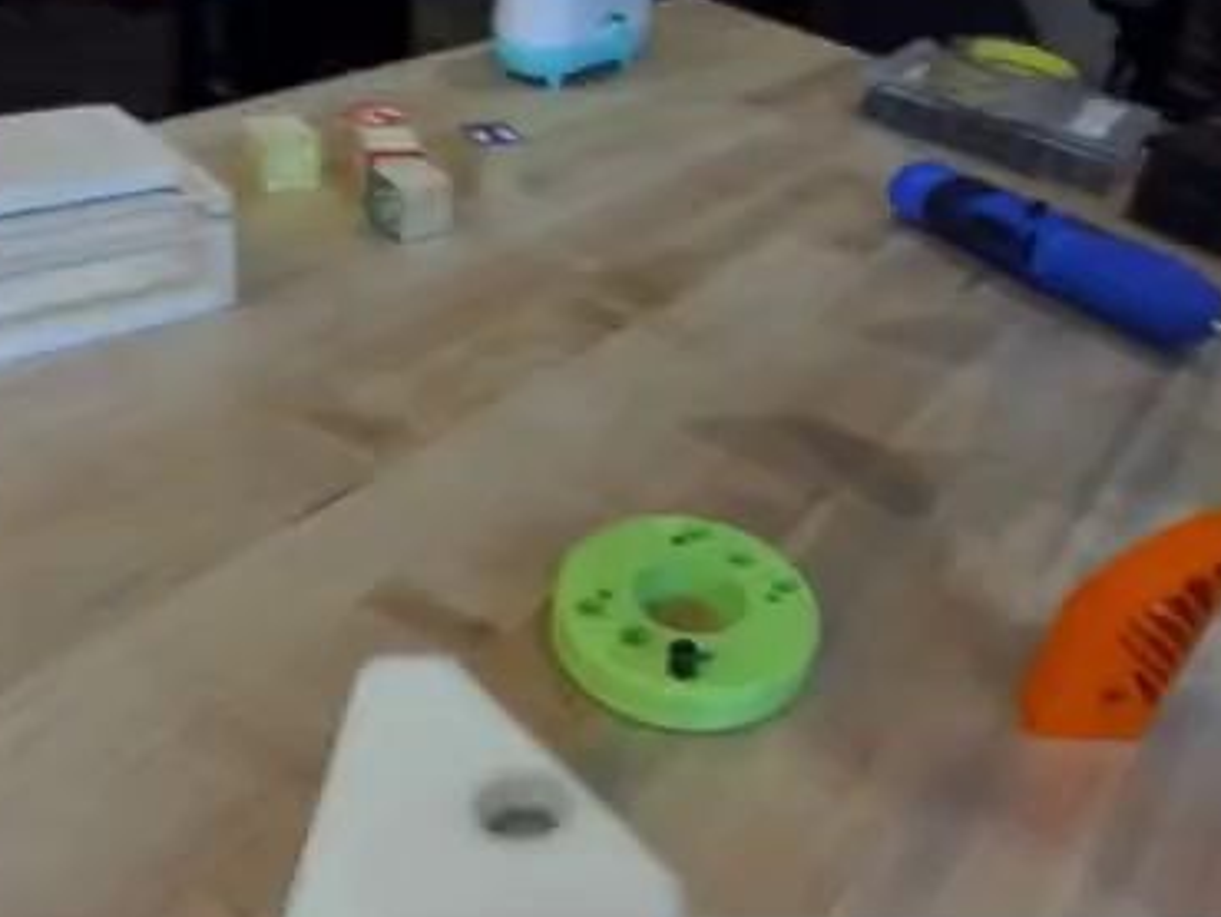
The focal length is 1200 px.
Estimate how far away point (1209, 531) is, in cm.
36.3
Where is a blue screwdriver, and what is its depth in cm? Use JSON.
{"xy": [1100, 269], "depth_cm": 64.4}
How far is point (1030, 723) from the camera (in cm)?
40.0
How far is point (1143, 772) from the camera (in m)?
0.394
